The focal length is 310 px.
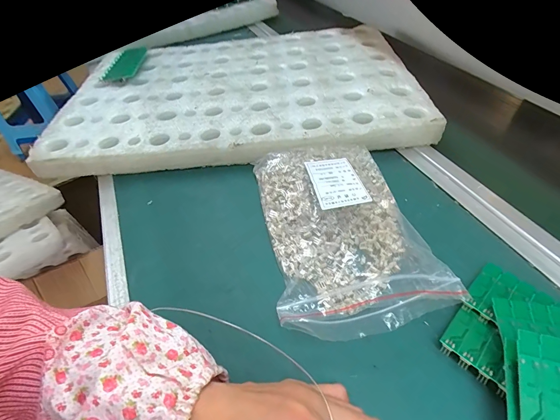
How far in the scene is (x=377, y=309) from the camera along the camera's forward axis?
0.901 feet

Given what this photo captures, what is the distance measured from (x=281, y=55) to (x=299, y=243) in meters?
0.442

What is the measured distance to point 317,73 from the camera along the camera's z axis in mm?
533

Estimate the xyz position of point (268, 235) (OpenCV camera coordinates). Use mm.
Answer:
(-12, 28, 338)

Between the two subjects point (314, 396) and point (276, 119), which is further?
point (276, 119)

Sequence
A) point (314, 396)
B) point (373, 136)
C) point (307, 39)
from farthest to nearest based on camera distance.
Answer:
point (307, 39) > point (373, 136) > point (314, 396)

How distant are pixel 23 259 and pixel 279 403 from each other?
60.1 cm

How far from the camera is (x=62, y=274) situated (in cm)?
75.0

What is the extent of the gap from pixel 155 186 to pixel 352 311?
0.295 m

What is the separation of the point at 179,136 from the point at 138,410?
34.7cm

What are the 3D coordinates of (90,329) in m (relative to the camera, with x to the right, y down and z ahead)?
(-0.145, 0.092, 0.238)

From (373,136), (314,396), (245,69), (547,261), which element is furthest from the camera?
(245,69)

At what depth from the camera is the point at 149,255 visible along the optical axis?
12.84 inches

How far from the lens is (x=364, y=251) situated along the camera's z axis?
0.322 m

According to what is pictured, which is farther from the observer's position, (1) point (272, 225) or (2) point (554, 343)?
(1) point (272, 225)

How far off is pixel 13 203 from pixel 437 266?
805 millimetres

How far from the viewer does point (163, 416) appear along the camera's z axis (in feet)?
0.603

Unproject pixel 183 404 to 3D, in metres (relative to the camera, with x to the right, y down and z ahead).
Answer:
(-0.059, 0.118, 0.189)

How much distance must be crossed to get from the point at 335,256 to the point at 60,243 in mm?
545

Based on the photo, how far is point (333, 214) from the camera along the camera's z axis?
13.29 inches

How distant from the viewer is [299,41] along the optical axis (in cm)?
63.6

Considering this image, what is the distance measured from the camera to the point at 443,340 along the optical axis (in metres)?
0.247
